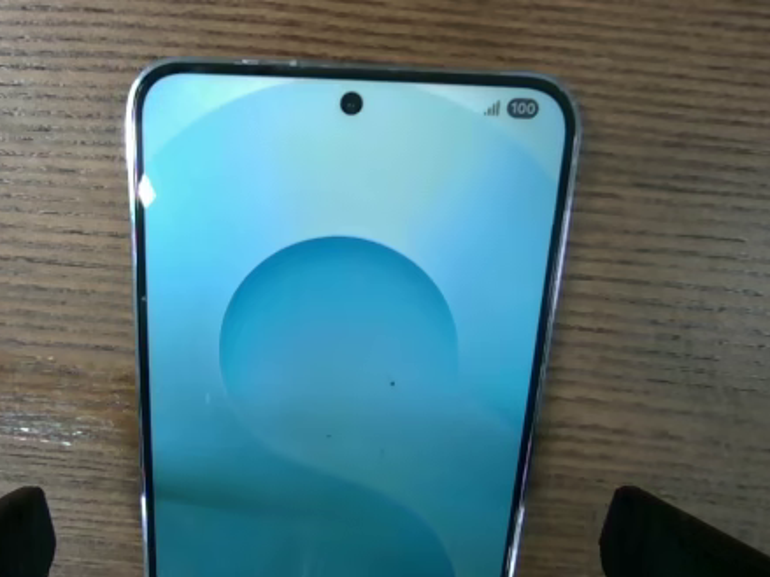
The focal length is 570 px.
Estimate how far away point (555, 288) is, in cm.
10.4
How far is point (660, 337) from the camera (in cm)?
10.8
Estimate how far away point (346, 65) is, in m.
0.097
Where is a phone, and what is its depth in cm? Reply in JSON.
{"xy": [353, 190], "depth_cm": 9.9}
